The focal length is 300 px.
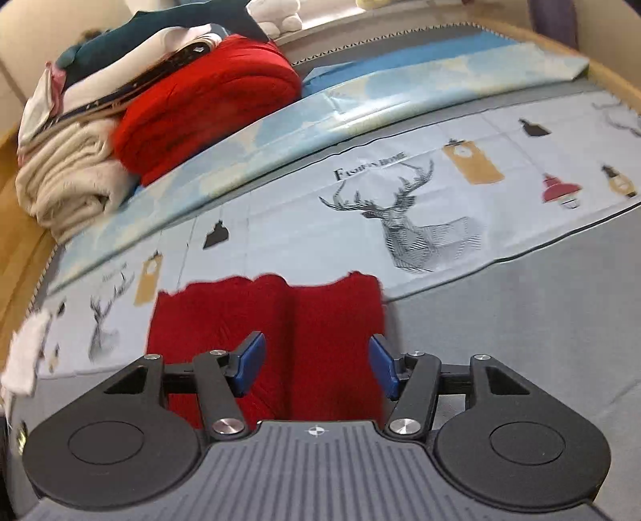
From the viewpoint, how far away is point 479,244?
0.32m

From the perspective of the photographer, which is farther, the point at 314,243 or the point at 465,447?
the point at 314,243

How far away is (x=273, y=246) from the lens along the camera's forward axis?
44.6 centimetres

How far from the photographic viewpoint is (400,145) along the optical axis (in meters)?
0.48

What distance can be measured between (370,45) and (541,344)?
1156 mm

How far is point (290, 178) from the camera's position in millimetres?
534

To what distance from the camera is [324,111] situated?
635 millimetres

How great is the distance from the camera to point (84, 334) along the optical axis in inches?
20.71

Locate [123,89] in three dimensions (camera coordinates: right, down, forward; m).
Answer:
(-0.591, -0.549, 0.646)

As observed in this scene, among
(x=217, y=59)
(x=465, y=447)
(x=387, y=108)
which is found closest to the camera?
(x=465, y=447)

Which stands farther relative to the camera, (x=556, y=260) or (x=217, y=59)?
(x=217, y=59)

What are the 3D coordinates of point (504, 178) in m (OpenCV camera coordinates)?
(0.266, -0.130, 0.354)

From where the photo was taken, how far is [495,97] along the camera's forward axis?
1.548ft

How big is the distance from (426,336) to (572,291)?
0.18 metres

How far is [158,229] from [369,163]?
19.16 inches

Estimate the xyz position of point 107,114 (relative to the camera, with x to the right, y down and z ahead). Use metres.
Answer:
(-0.677, -0.501, 0.693)

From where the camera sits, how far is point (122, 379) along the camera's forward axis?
7.2cm

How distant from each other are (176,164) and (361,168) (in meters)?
0.60

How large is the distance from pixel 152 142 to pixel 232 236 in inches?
19.49

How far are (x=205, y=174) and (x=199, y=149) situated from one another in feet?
0.51

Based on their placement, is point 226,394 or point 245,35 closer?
point 226,394

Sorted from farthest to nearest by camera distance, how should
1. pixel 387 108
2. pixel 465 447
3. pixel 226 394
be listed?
pixel 387 108 > pixel 226 394 > pixel 465 447

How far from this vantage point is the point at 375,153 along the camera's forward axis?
48.6 centimetres
